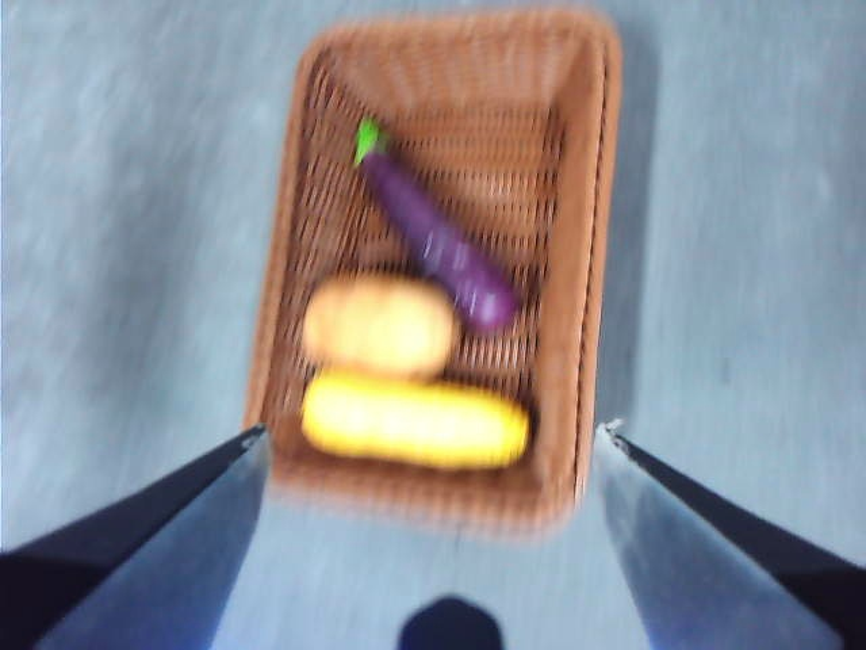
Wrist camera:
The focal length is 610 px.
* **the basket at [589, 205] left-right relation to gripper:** right
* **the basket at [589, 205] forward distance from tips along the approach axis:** 211 mm
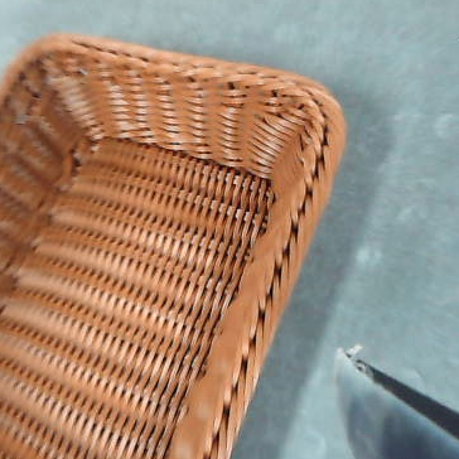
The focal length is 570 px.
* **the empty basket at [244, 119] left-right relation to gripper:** right
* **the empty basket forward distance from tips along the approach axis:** 184 mm
